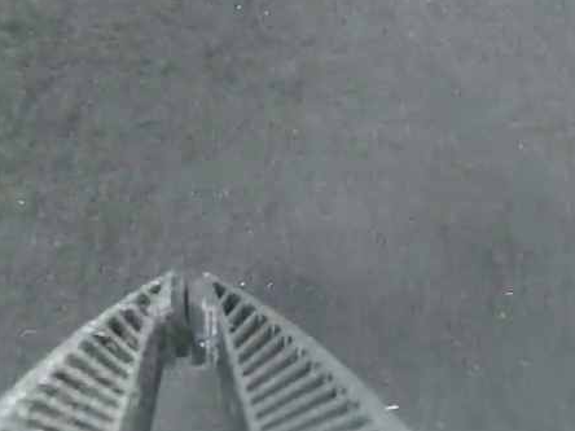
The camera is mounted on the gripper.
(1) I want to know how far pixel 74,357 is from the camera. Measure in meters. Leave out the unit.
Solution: 0.096
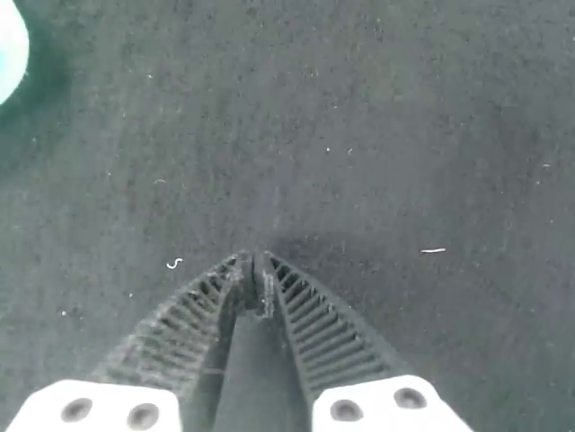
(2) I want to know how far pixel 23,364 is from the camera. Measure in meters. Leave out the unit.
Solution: 0.130
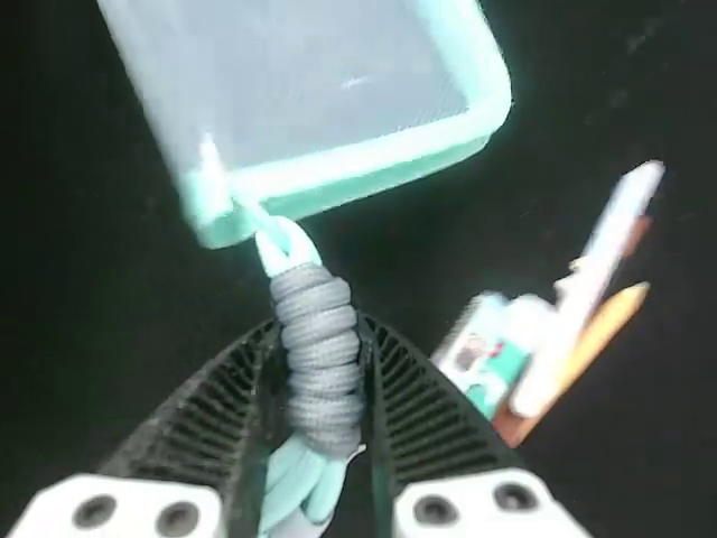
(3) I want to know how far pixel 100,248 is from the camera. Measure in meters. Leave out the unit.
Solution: 0.209
